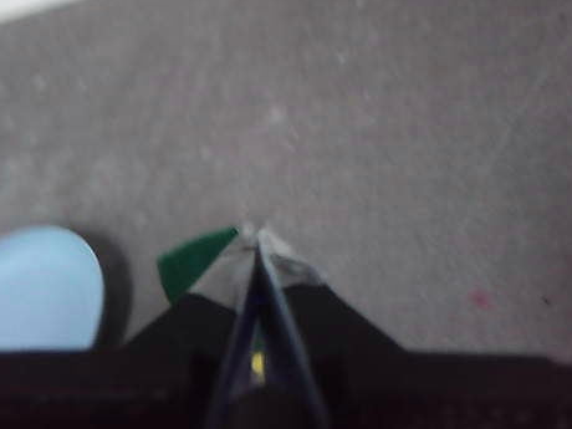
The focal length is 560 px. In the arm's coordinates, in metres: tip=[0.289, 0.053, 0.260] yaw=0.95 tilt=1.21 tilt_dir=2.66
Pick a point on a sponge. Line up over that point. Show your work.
Sponge: at (194, 264)
Going straight down, the gripper lands: below the picture
Gap right in the picture ≈ -0.131 m
Gap up in the picture ≈ 0.162 m
Picture right, in the arm's axes = (cos(yaw), sin(yaw)) = (cos(0.95), sin(0.95)) = (0.582, 0.813)
Picture up, in the arm's axes = (-sin(yaw), cos(yaw)) = (-0.813, 0.582)
Move = gap right · picture right + gap up · picture up = -0.131 · (0.582, 0.813) + 0.162 · (-0.813, 0.582) = (-0.208, -0.012) m
New position = tip + move = (0.289, 0.053) + (-0.208, -0.012) = (0.081, 0.041) m
Length of the move = √((-0.208)² + (-0.012)²) = 0.208 m
Lined up already (within 0.02 m)? 0.208 ≥ 0.02, so no
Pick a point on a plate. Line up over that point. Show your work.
Plate: at (13, 302)
Going straight down, the gripper lands: below the picture
Gap right in the picture ≈ -0.312 m
Gap up in the picture ≈ 0.174 m
Picture right, in the arm's axes = (cos(yaw), sin(yaw)) = (cos(0.95), sin(0.95)) = (0.582, 0.813)
Picture up, in the arm's axes = (-sin(yaw), cos(yaw)) = (-0.813, 0.582)
Move = gap right · picture right + gap up · picture up = -0.312 · (0.582, 0.813) + 0.174 · (-0.813, 0.582) = (-0.323, -0.152) m
New position = tip + move = (0.289, 0.053) + (-0.323, -0.152) = (-0.034, -0.099) m
Length of the move = √((-0.323)² + (-0.152)²) = 0.357 m
Lined up already (within 0.02 m)? 0.357 ≥ 0.02, so no
